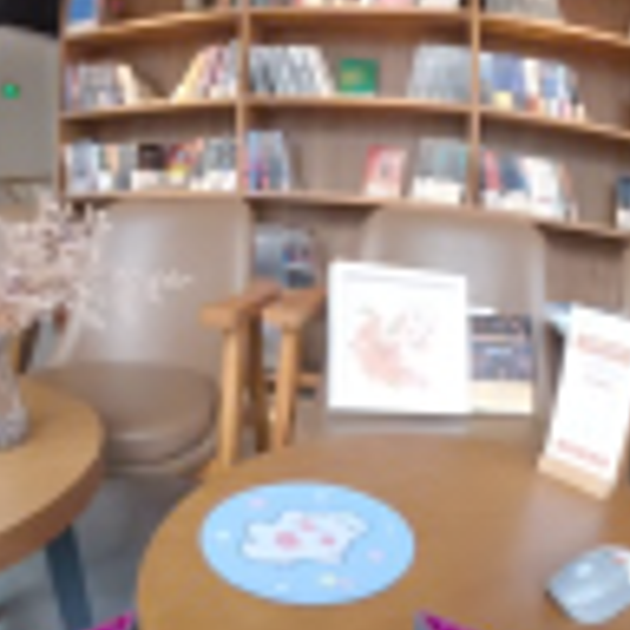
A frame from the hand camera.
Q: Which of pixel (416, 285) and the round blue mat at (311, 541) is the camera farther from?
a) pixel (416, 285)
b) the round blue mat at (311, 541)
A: a
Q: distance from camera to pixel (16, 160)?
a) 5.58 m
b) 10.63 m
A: a
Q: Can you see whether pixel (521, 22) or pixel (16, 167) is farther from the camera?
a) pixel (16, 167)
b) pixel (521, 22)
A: a
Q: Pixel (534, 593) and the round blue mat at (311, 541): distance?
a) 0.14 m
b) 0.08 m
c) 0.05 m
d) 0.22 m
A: d
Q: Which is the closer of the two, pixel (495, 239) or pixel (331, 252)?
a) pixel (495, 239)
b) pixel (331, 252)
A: a
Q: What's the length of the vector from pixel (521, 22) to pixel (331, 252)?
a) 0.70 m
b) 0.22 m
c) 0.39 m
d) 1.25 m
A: d
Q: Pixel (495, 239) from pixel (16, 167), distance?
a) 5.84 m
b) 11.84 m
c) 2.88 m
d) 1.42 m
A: a
